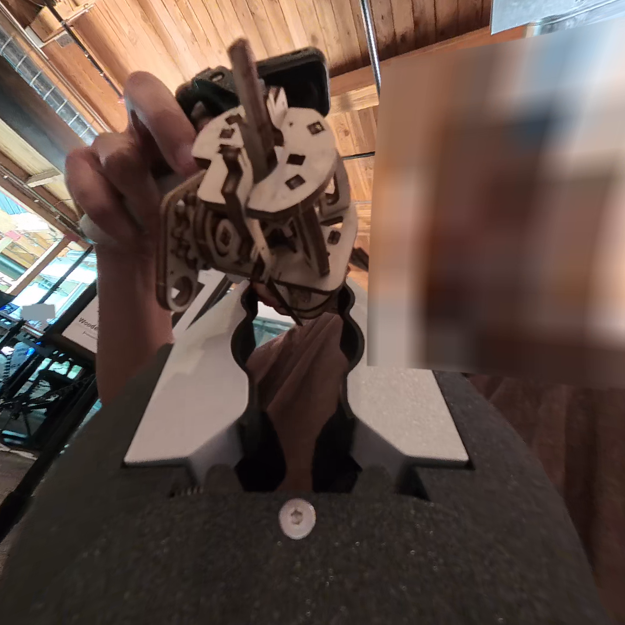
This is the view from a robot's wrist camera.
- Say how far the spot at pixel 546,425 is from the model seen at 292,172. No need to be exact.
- 13 inches.
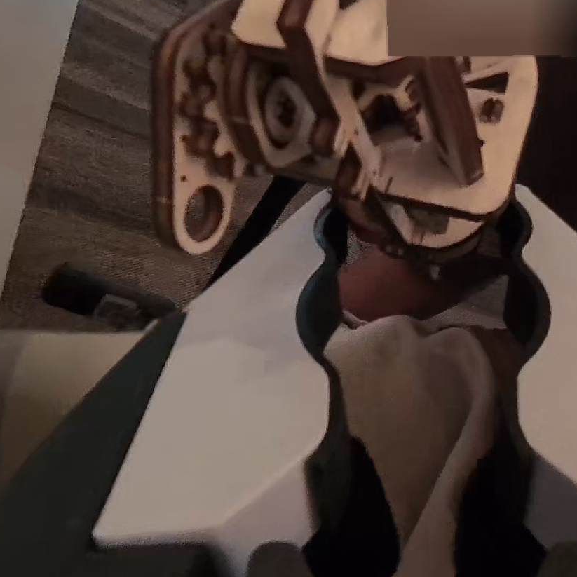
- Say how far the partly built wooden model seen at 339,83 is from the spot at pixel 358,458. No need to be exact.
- 7 inches.
